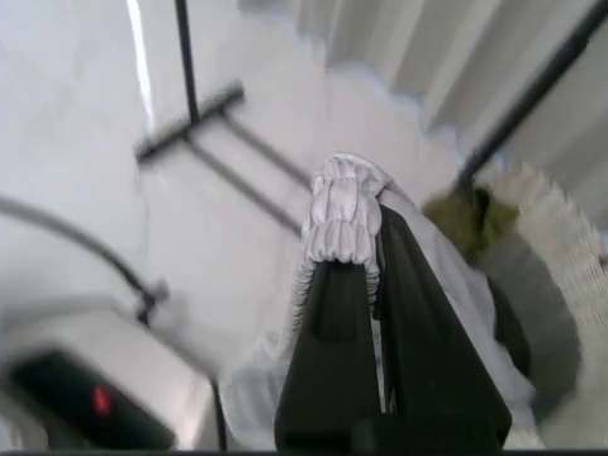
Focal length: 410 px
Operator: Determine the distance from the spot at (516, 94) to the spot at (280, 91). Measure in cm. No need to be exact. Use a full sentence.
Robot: In the real scene, the spot at (516, 94) and the spot at (280, 91) are separated by 73 centimeters, point to point.
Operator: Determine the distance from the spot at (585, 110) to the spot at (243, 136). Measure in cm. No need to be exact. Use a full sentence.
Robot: In the real scene, the spot at (585, 110) and the spot at (243, 136) are separated by 98 centimeters, point to point.
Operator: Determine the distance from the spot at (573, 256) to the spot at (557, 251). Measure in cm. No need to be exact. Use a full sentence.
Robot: In the real scene, the spot at (573, 256) and the spot at (557, 251) are separated by 3 centimeters, point to point.
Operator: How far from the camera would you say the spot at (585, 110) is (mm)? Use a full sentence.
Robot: From the lens, the spot at (585, 110) is about 1071 millimeters away.
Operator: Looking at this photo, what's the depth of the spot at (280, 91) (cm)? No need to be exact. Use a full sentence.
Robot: The distance from the camera to the spot at (280, 91) is 139 centimeters.
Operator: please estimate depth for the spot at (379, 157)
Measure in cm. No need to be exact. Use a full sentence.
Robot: From the lens, the spot at (379, 157) is about 131 centimeters away.
